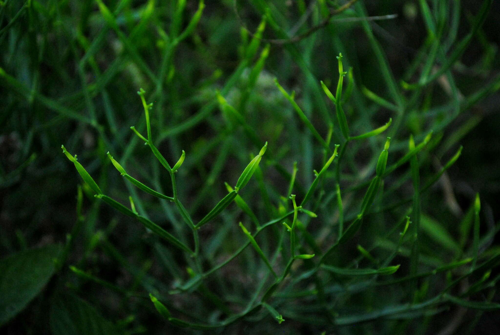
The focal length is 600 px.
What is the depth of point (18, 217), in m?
0.513
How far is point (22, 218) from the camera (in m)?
0.516
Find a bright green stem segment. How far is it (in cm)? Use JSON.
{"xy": [339, 99], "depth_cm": 34.3}
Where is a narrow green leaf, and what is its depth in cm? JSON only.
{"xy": [361, 271], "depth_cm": 39.5}
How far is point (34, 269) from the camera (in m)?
0.442
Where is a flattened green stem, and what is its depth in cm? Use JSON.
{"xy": [415, 213], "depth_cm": 39.4}
